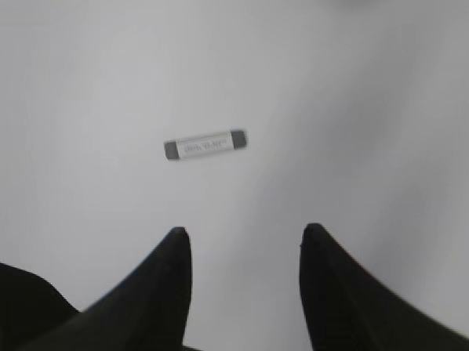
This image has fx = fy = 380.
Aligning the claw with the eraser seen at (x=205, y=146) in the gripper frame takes 3.1 cm to the left and 3.3 cm down.
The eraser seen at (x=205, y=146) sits 30.4 cm from the camera.
